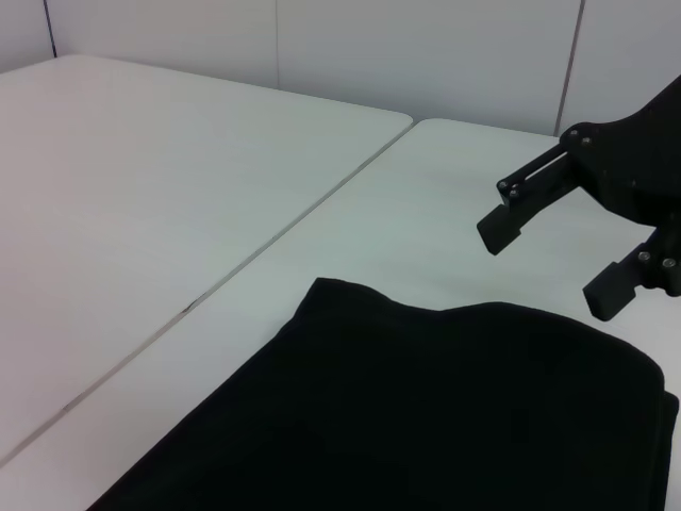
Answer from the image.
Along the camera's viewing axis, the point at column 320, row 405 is 36.3 centimeters out.
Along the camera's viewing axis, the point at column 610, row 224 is 57.9 centimeters out.
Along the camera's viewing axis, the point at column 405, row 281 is 49.5 centimeters out.
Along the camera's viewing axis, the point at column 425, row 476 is 32.3 centimeters out.
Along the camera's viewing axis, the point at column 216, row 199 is 60.7 centimeters out.
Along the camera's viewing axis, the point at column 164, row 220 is 56.9 centimeters out.
